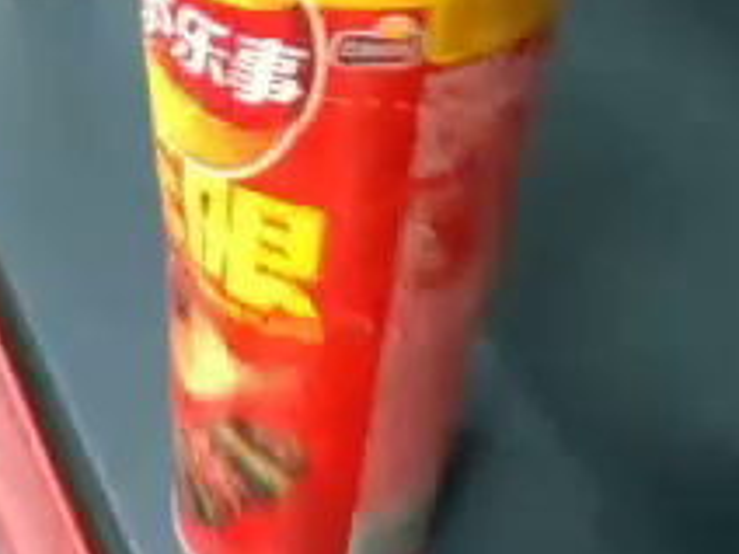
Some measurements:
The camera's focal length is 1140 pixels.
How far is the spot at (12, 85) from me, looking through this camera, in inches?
16.7 inches
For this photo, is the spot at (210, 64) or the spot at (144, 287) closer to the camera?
The spot at (210, 64)
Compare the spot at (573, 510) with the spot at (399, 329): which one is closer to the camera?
The spot at (399, 329)
